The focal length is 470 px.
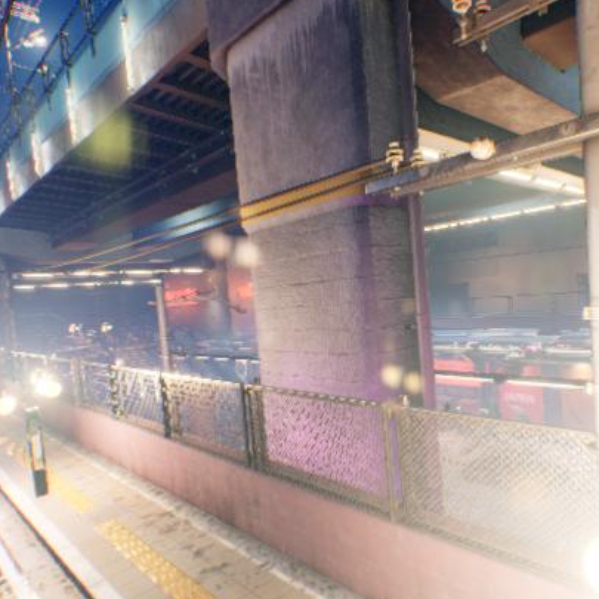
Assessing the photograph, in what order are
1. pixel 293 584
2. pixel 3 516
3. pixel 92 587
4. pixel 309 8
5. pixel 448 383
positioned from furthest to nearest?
pixel 448 383
pixel 3 516
pixel 309 8
pixel 92 587
pixel 293 584

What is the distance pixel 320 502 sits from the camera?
214 inches

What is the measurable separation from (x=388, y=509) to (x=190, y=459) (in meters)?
4.27

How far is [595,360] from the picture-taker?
98.9 inches

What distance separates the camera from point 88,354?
38.6 metres

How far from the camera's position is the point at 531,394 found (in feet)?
85.1

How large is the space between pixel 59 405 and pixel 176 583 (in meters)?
9.48

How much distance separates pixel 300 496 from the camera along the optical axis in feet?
18.7

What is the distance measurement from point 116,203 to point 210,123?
1029cm

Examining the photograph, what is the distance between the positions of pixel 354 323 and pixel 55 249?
31462 millimetres

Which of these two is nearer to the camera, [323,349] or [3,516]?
[323,349]

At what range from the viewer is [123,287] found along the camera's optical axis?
7388cm

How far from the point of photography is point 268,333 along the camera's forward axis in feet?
28.7

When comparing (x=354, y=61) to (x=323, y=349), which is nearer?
(x=354, y=61)

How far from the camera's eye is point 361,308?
700 cm

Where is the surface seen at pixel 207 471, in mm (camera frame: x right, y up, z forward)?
(-1420, -2720, 7430)

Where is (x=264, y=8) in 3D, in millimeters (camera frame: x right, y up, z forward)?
(-537, 4674, 7955)

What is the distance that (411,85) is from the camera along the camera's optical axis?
7095 mm

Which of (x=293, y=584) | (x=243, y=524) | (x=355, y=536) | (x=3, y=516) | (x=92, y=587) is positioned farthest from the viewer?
(x=3, y=516)

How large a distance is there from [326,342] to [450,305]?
5078cm

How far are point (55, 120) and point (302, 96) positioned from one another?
15431mm

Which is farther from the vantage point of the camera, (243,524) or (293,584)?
(243,524)

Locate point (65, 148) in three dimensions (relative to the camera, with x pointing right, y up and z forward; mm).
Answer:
(-8681, 5592, 18721)
